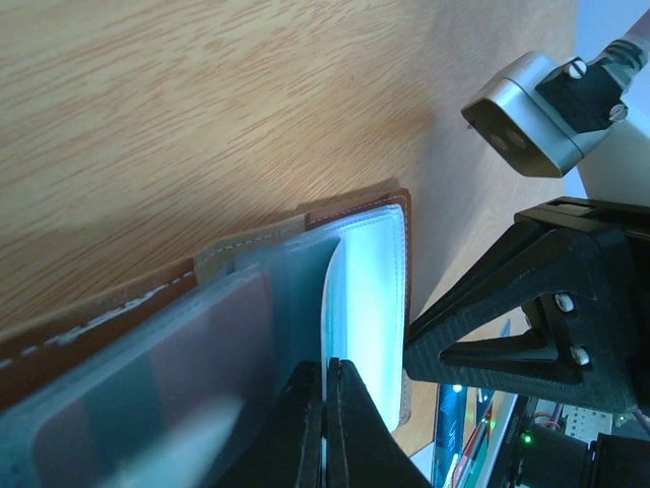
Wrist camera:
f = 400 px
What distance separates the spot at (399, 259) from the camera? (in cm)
14.4 cm
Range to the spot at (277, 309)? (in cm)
10.5 cm
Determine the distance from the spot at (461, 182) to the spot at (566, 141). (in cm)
7.2 cm
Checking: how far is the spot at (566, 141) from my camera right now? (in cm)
13.6 cm
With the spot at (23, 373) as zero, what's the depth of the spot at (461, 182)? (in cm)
14.2 cm
